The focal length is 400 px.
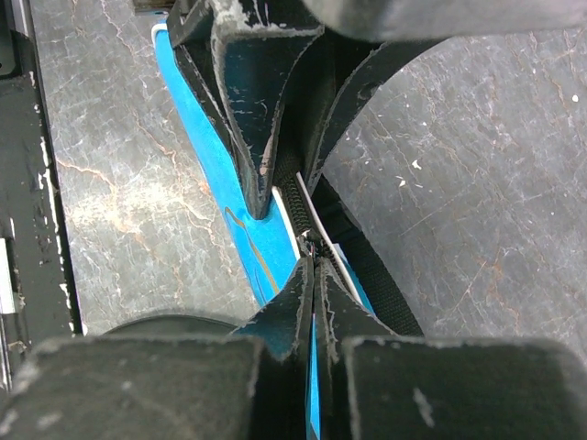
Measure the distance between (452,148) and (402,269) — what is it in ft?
0.459

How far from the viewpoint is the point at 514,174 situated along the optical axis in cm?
40.6

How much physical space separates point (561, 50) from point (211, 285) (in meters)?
0.461

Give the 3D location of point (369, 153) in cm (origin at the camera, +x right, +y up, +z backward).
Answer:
(7.8, 6.9, -40.6)

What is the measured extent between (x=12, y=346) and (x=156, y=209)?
0.573 ft

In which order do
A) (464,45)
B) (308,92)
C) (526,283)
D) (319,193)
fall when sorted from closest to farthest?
(308,92) < (319,193) < (526,283) < (464,45)

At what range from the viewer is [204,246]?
38.9 centimetres

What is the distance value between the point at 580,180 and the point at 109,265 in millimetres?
491

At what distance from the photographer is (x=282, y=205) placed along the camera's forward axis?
162mm

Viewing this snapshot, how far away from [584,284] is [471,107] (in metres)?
0.220

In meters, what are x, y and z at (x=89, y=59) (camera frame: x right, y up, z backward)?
(-0.206, 0.163, -0.414)

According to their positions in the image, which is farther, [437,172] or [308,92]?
[437,172]

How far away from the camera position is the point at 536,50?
427 mm

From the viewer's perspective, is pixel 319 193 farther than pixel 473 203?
No

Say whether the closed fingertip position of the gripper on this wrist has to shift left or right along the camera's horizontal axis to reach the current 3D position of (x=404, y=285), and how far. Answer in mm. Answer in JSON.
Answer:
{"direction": "right", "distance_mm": 103}

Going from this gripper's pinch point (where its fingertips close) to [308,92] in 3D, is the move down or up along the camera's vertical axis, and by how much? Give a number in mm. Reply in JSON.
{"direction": "up", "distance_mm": 63}

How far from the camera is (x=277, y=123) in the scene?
0.427 feet

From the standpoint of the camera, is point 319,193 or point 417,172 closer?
point 319,193

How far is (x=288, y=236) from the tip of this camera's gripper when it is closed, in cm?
2.5

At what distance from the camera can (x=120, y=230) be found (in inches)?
15.34

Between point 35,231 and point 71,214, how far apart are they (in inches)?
1.43

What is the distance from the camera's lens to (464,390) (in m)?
0.031

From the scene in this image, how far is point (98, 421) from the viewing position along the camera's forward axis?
0.031 meters

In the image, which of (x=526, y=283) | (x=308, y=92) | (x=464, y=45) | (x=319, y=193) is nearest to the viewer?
(x=308, y=92)

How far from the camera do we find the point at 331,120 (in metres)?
0.137

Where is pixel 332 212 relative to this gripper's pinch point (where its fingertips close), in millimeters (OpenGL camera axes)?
(11, 21, -44)

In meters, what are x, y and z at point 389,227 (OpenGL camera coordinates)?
(0.097, -0.008, -0.395)
